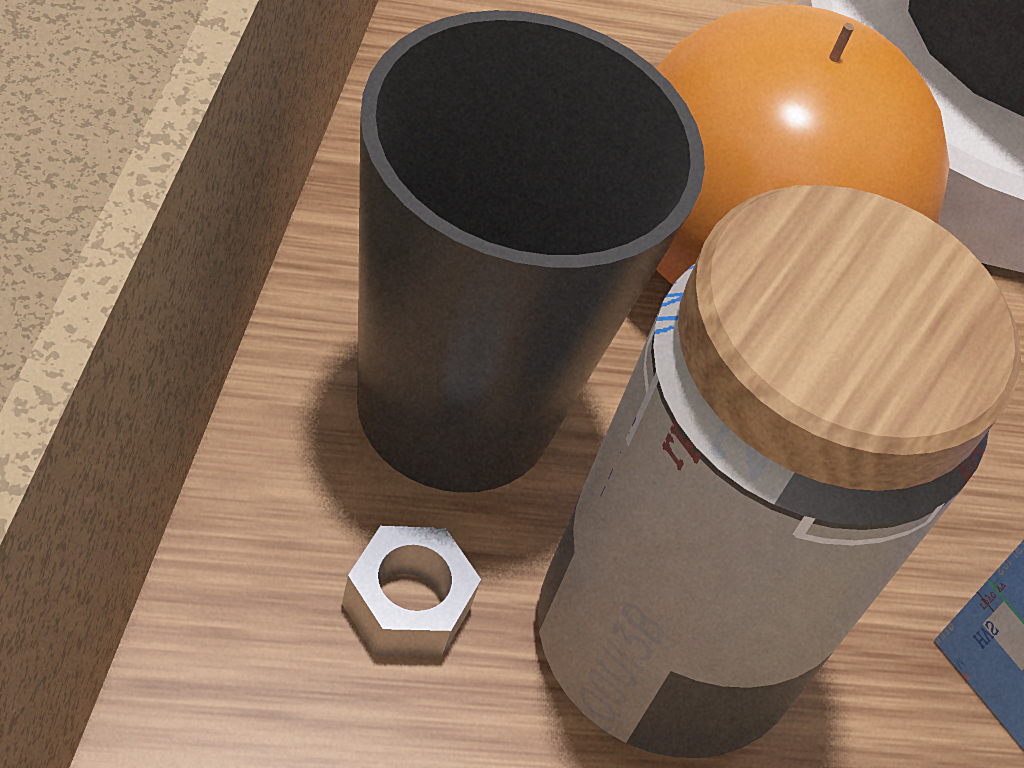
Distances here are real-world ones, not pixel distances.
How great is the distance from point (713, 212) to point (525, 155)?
0.163 feet

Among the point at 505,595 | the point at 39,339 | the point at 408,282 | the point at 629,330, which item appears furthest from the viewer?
the point at 629,330

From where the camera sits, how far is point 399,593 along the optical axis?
0.367m

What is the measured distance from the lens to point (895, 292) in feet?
0.902

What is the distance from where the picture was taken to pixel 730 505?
275 millimetres

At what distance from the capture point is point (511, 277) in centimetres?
30.5

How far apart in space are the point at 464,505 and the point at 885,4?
204mm

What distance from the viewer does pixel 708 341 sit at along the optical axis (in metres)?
0.265

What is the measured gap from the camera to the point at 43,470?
23.6 cm

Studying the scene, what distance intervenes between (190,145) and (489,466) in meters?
0.128

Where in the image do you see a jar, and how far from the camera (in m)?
(772, 464), 0.269 m

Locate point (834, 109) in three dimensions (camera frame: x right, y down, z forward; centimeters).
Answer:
(7.6, -6.5, 37.8)

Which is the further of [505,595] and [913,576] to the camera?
[913,576]

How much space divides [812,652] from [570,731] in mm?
65

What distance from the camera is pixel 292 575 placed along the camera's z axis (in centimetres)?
36.4

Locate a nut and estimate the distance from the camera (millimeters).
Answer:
(421, 561), 365 millimeters

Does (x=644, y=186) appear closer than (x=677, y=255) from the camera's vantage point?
Yes

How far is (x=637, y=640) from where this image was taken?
0.319m

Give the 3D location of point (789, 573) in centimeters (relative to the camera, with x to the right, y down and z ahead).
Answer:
(4.9, 3.3, 28.4)
